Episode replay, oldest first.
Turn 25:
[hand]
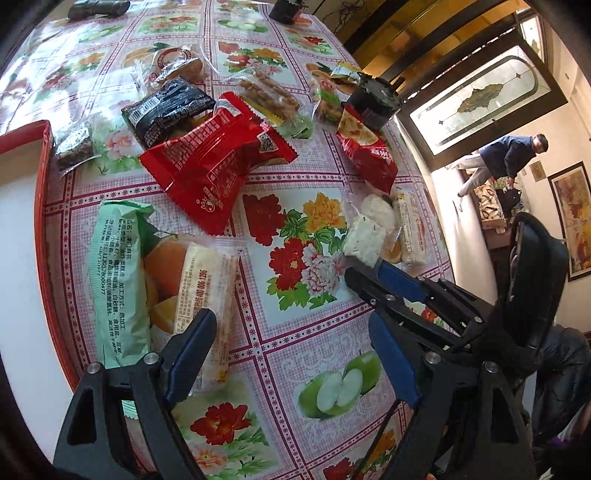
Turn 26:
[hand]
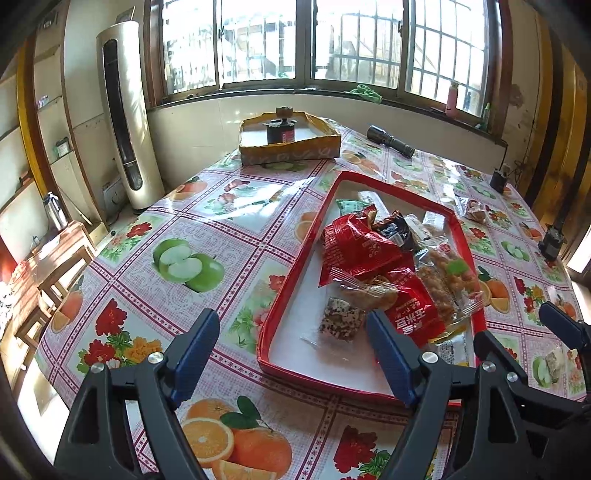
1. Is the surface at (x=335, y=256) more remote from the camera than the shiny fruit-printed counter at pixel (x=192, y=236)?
No.
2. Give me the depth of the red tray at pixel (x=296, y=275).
Roughly 8 inches.
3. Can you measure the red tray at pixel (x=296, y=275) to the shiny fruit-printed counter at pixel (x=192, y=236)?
Roughly 5 inches.
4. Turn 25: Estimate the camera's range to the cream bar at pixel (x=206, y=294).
Roughly 5 inches.
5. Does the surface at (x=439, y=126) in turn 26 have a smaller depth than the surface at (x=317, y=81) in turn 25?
No.
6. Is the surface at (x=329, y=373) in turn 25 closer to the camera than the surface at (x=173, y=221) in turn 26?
Yes.
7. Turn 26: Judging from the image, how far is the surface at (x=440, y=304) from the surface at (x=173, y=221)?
Roughly 12 inches.
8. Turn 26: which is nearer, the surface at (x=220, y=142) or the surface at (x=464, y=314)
The surface at (x=464, y=314).
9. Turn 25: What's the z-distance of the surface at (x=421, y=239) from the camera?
Roughly 9 inches.
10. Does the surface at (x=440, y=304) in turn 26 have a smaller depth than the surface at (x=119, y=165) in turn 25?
No.
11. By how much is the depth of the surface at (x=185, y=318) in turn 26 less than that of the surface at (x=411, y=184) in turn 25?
3 inches.
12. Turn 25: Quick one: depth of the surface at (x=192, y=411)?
Roughly 4 inches.
